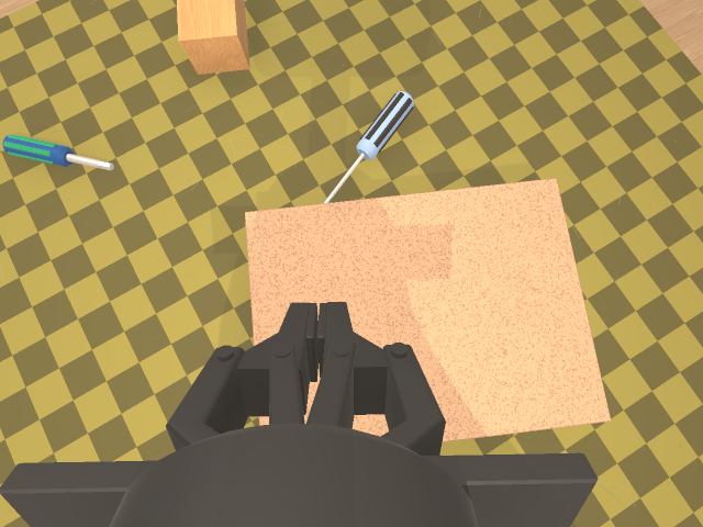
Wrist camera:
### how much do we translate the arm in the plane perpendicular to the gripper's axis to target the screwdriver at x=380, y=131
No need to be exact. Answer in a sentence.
Depth aside, aligning with the screwdriver at x=380, y=131 needs a move of 40 millimeters right and 4 millimeters up.

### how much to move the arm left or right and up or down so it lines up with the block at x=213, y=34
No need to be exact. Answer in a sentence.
You point straight at the block at x=213, y=34 after moving 107 millimeters left and 79 millimeters up.

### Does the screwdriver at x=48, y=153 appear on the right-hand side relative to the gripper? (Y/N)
N

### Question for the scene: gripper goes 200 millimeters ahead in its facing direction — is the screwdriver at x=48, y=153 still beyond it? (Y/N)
Y

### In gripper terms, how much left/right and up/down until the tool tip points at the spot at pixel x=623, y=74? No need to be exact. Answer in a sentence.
Depth aside, aligning with the spot at pixel x=623, y=74 needs a move of 284 millimeters right and 45 millimeters up.

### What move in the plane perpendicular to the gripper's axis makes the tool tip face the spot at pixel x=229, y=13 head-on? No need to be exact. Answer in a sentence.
The lateral and vertical move bringing the gripper in line with the spot at pixel x=229, y=13 is 94 millimeters left and 95 millimeters up.

